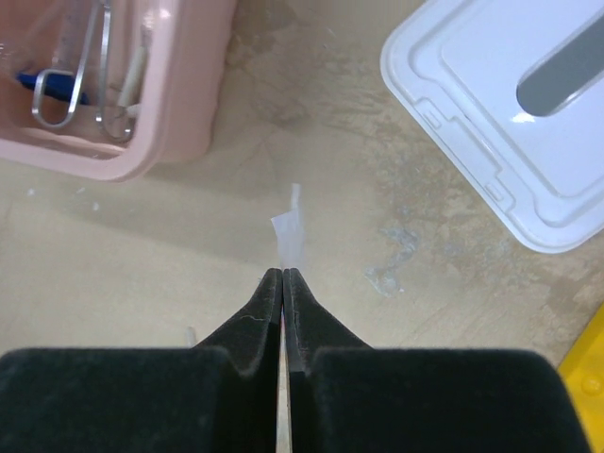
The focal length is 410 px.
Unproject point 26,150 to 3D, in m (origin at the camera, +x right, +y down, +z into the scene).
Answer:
(-0.154, -0.043, 0.223)

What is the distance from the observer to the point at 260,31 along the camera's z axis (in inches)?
13.63

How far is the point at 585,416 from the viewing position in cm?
32.0

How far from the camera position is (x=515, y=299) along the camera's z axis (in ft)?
1.10

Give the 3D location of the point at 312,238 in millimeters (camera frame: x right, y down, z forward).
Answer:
(9, 10, 352)

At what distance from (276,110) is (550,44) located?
0.692 ft

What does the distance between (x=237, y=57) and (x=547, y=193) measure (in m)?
0.27

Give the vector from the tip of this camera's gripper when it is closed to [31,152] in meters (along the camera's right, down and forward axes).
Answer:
(-0.144, -0.059, 0.073)

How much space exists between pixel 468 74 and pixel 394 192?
0.10 meters

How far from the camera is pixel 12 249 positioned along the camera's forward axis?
393 millimetres

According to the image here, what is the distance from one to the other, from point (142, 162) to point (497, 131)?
10.05 inches

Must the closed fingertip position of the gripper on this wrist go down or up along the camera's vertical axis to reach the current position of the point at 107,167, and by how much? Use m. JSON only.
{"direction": "up", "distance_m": 0.050}

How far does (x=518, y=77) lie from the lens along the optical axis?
30.9 cm

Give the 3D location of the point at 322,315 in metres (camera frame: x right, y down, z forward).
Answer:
(0.005, 0.021, 0.098)

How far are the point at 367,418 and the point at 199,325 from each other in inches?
14.29

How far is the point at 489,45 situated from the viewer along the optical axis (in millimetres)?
311

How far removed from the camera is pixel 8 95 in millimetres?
335

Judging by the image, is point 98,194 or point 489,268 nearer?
point 489,268

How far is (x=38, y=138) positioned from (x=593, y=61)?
431 mm

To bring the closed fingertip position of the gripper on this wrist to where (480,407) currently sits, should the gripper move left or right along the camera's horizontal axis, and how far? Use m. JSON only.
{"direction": "right", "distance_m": 0.021}

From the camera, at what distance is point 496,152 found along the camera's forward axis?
31.5cm

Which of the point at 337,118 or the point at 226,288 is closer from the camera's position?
the point at 337,118

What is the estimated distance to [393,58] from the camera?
1.052 ft

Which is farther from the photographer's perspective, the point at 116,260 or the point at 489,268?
the point at 116,260

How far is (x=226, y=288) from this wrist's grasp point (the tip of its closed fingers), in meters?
0.23
